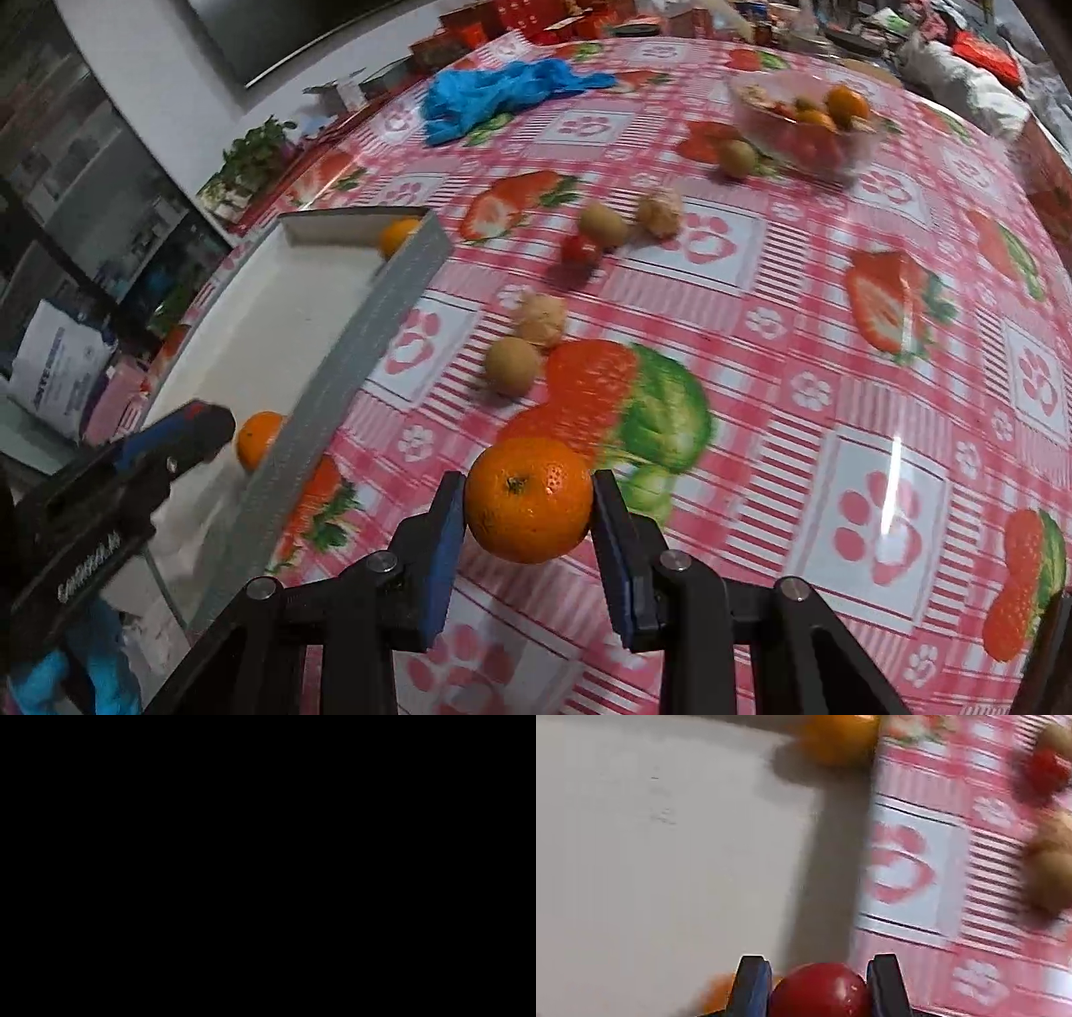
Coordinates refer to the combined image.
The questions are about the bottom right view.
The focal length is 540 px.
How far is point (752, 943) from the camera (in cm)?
19.8
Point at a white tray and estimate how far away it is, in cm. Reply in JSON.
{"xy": [605, 867], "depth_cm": 21.2}
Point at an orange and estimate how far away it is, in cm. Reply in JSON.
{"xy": [839, 730], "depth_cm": 24.2}
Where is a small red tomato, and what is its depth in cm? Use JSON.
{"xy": [818, 1006], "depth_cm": 11.2}
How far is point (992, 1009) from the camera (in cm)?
19.2
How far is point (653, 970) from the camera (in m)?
0.186
